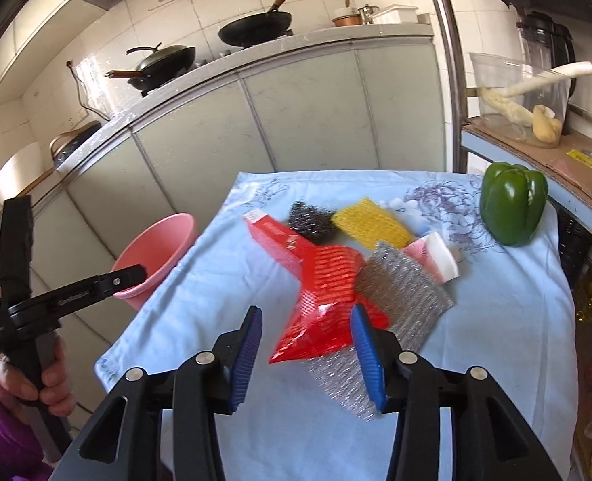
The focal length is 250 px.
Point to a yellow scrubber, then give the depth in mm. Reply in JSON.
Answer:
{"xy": [371, 222], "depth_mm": 266}

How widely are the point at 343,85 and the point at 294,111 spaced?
19.3cm

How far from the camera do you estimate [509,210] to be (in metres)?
0.18

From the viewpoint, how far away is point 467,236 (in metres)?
0.23

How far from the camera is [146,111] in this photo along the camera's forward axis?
0.61 metres

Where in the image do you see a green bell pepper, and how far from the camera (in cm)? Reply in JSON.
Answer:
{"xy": [512, 203], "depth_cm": 17.1}

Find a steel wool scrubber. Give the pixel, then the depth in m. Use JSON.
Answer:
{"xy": [311, 219], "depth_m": 0.273}

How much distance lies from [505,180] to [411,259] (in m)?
0.14

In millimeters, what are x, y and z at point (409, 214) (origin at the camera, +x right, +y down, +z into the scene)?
(145, -34, 293)

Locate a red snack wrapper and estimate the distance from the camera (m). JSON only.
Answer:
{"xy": [325, 308], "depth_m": 0.157}

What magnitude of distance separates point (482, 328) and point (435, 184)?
0.681 feet

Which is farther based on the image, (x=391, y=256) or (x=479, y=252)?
(x=479, y=252)

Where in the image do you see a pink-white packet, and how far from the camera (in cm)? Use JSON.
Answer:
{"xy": [433, 259], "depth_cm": 20.1}

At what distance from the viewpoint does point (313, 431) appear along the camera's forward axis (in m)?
0.15

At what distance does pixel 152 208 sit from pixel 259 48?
2.180 feet

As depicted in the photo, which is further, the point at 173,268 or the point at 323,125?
the point at 323,125

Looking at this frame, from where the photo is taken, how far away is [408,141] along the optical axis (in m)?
0.90

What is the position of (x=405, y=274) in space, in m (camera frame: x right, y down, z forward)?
(0.089, 0.028, 0.187)

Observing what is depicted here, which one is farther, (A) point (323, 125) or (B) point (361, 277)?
(A) point (323, 125)

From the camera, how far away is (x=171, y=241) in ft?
1.72

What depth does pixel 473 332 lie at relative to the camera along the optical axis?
160 millimetres

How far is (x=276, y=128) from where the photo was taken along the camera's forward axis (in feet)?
2.53
